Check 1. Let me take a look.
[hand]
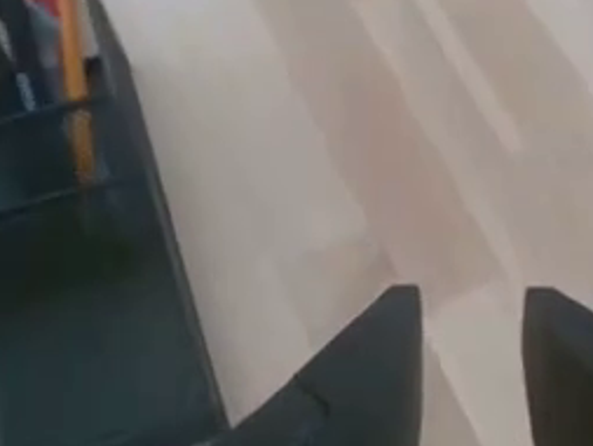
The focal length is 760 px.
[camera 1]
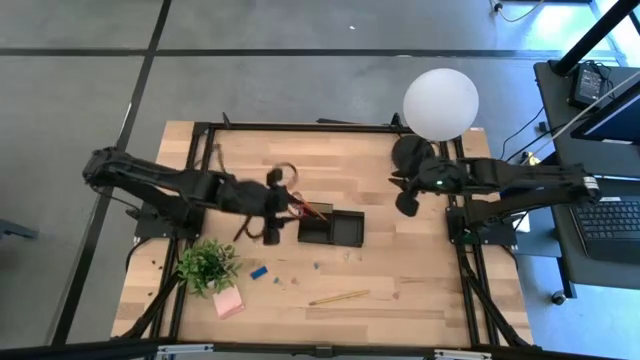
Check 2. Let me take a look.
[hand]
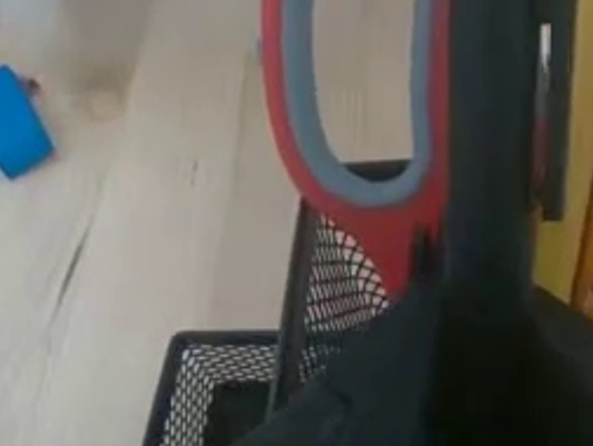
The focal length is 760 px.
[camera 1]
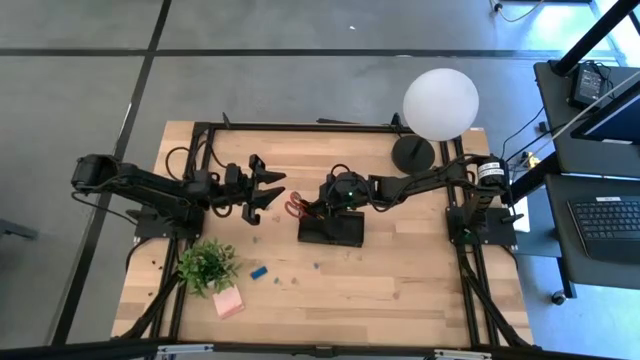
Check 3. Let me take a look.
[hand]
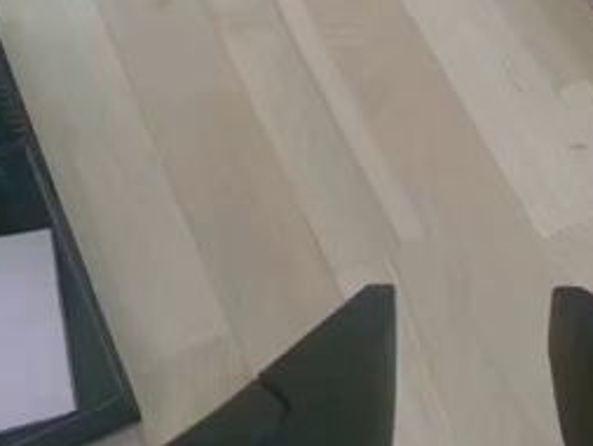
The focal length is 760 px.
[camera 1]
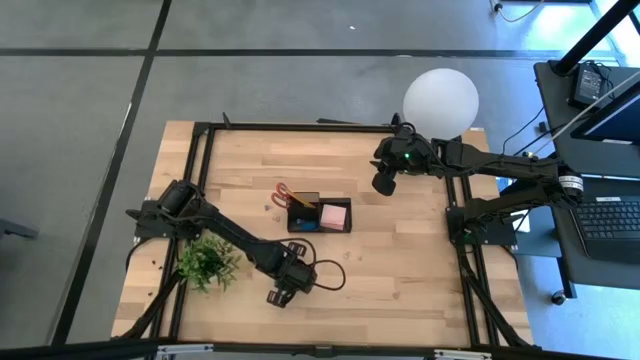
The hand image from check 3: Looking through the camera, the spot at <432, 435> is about 29 centimetres away.
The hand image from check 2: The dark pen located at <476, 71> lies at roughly 8 centimetres from the camera.
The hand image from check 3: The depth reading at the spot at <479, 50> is 36 centimetres.
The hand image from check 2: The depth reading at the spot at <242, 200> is 26 centimetres.
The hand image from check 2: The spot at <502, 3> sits 8 centimetres from the camera.
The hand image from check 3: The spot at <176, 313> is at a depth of 31 centimetres.
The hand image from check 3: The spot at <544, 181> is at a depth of 33 centimetres.
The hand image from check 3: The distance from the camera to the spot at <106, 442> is 29 centimetres.
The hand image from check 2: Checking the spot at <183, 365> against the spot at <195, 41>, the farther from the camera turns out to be the spot at <195, 41>.
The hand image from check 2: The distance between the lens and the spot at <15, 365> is 25 centimetres.
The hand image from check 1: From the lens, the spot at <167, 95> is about 40 centimetres away.
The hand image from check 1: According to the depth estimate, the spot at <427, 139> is 38 centimetres from the camera.
